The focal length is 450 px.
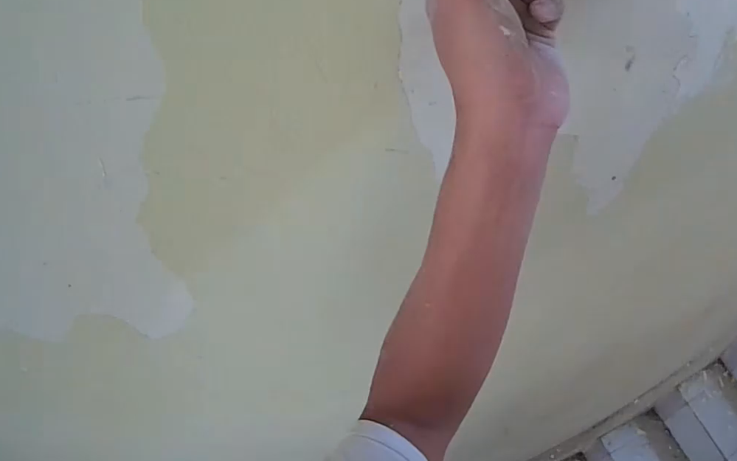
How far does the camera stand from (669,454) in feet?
4.604

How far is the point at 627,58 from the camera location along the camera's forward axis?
27.9 centimetres

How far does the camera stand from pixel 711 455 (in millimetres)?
1240

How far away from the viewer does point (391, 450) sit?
0.276 metres

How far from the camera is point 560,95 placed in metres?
0.190

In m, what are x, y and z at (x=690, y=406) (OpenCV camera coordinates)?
(1.200, 0.772, 1.366)

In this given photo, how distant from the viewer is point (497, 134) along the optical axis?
0.615 ft

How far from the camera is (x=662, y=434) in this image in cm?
147.3

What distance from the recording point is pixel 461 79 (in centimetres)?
18.4

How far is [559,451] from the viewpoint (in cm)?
153.0
